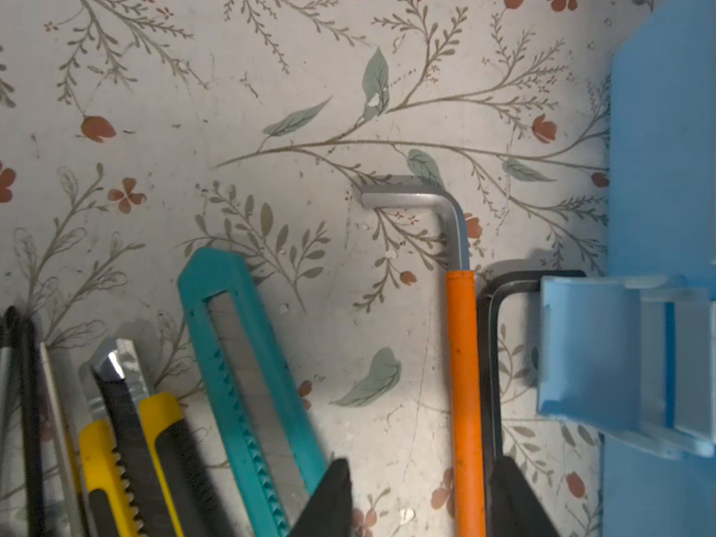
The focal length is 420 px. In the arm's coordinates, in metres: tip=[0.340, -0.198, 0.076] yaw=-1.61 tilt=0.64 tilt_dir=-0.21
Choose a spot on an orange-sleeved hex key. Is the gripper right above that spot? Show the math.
Orange-sleeved hex key: at (383, 195)
Spot straight below the gripper: (393, 416)
Gap right in the picture ≈ -0.005 m
Gap up in the picture ≈ 0.078 m
Picture right, in the arm's axes = (cos(yaw), sin(yaw)) = (cos(-1.61), sin(-1.61)) = (-0.039, -0.999)
Picture up, in the arm's axes = (-sin(yaw), cos(yaw)) = (0.999, -0.039)
Move = gap right × picture right + gap up × picture up = -0.005 × (-0.039, -0.999) + 0.078 × (0.999, -0.039) = (0.078, 0.002) m
New position = tip + move = (0.340, -0.198) + (0.078, 0.002) = (0.418, -0.196) m
Length of the move = √(0.078² + 0.002²) = 0.078 m
Lined up (within 0.02 m)? 0.078 ≥ 0.02, so no
